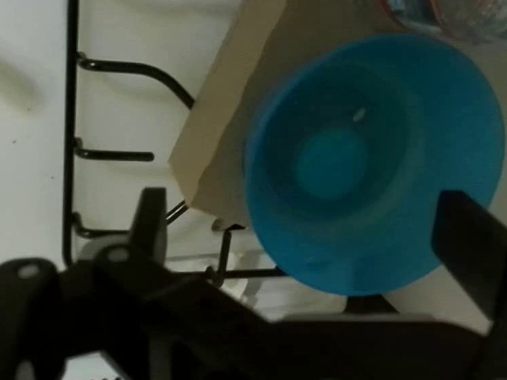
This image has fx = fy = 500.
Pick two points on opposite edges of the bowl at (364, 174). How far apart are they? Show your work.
Physical span ≈ 13.2 cm
Opposite edges: (281, 268), (463, 55)
Span in pixels = √((463 − 281)² + (268 − 55)²) = 280 px
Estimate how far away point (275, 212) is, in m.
0.262
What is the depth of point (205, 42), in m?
0.356
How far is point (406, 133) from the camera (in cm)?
26.2
